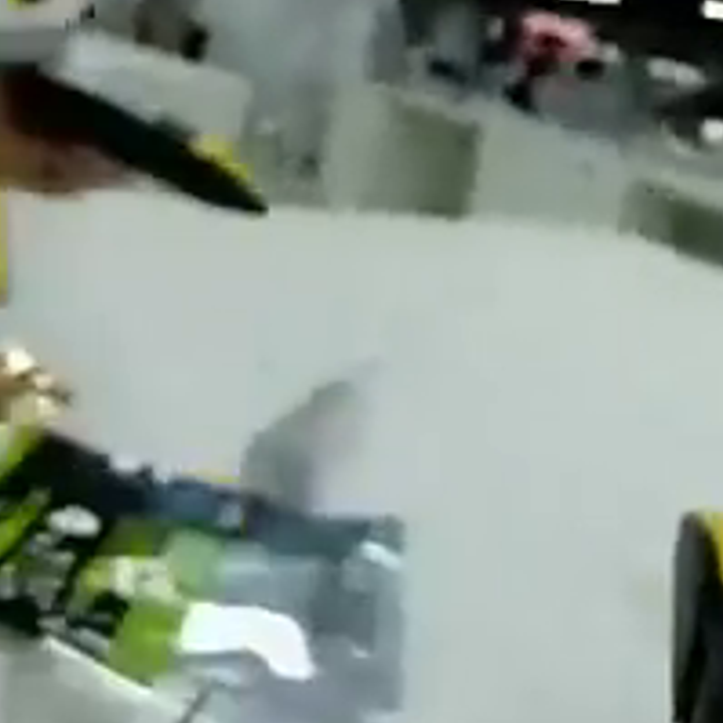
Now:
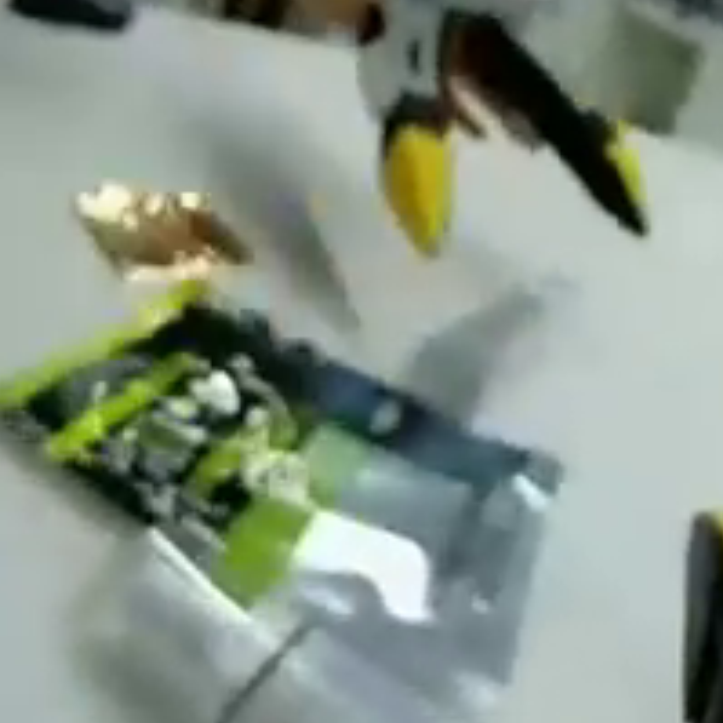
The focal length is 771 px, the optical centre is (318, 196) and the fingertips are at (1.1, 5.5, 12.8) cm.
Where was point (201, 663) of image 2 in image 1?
out of view
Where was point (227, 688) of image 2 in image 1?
out of view
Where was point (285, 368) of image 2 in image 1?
[131, 491]
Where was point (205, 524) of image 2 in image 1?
[93, 631]
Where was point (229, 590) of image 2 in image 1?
[130, 676]
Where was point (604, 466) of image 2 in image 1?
[449, 519]
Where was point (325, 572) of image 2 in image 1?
[209, 652]
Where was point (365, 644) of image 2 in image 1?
[265, 698]
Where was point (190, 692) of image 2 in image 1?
out of view
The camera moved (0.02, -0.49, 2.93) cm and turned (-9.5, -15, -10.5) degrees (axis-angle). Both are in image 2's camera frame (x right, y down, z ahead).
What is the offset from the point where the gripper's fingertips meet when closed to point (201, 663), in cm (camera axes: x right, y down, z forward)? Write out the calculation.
Match in image 1: out of view, so can't triangulate
Depth by eye ≈ 13.7 cm
Right of the camera ≈ -2.4 cm
Down from the camera ≈ 9.7 cm
Offset = (right, down, depth) - fingertips = (-2.4, 9.7, 13.7) - (1.1, 5.5, 12.8) = (-3.5, 4.2, 0.9) cm
Between the fingers? no
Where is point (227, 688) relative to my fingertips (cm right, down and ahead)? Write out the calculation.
Match in image 1: out of view, so can't triangulate
Depth by eye ≈ 13.5 cm
Right of the camera ≈ -1.9 cm
Down from the camera ≈ 10.2 cm
Offset = (right, down, depth) - fingertips = (-1.9, 10.2, 13.5) - (1.1, 5.5, 12.8) = (-3.0, 4.7, 0.7) cm
Between the fingers? no
